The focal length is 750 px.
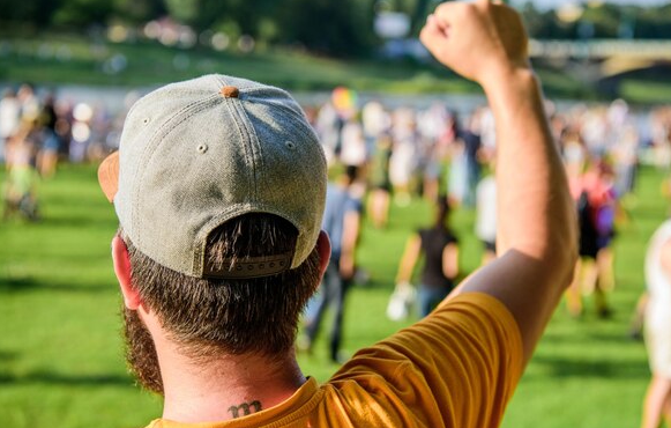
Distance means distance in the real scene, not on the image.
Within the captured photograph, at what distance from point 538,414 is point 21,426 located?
3.71m

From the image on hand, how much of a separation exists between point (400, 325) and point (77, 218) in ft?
22.0

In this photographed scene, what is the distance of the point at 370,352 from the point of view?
125 cm

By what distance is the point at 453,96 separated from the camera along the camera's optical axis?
1837 inches

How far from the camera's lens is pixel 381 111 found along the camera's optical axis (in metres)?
22.3

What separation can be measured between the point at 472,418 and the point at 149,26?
68276 millimetres

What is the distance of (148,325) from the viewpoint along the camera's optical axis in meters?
1.14

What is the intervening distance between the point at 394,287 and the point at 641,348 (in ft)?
9.60

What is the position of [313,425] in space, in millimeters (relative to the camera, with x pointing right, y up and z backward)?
(-32, -304, -1079)

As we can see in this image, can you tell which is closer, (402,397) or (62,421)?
(402,397)

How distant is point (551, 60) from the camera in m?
66.4

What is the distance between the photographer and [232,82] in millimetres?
1164

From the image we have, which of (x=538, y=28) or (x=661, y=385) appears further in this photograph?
(x=538, y=28)

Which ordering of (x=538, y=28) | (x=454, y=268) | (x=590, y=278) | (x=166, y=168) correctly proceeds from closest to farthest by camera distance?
1. (x=166, y=168)
2. (x=454, y=268)
3. (x=590, y=278)
4. (x=538, y=28)

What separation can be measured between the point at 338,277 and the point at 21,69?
36365 mm

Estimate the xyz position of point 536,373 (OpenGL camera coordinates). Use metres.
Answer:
(1.75, -1.38, -6.50)

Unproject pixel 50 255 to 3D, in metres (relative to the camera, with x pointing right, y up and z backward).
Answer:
(-3.71, -0.53, -9.76)

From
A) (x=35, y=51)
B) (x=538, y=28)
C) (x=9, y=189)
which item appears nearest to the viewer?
(x=9, y=189)

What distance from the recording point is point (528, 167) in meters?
1.49

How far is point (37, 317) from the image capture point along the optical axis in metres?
7.35

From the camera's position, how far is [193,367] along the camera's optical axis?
1.09 m

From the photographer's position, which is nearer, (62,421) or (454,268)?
(62,421)

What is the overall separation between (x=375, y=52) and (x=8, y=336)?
2252 inches
